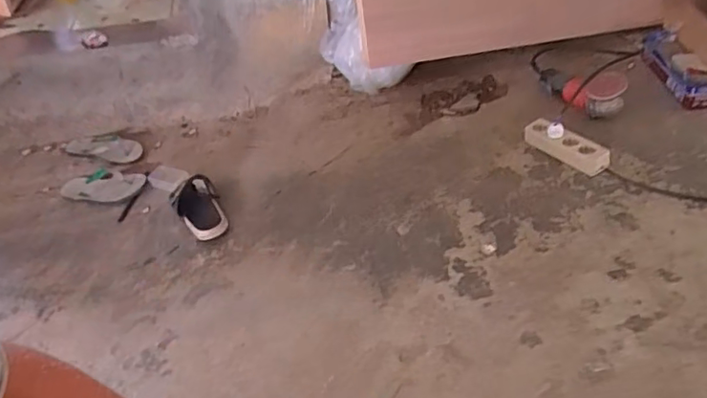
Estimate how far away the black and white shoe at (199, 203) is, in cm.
145.1
